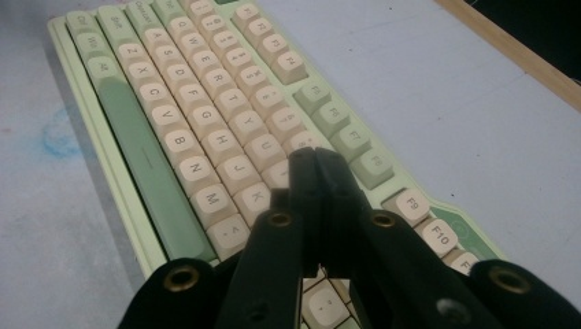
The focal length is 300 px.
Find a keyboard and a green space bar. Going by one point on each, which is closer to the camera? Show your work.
Keyboard: pixel (204, 96), depth ≈ 17.3 cm
Green space bar: pixel (178, 229), depth ≈ 13.1 cm
Compare the depths: 13.1 < 17.3
Answer: green space bar
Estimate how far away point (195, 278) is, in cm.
6.0
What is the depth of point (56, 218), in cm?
15.1
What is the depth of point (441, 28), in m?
0.33
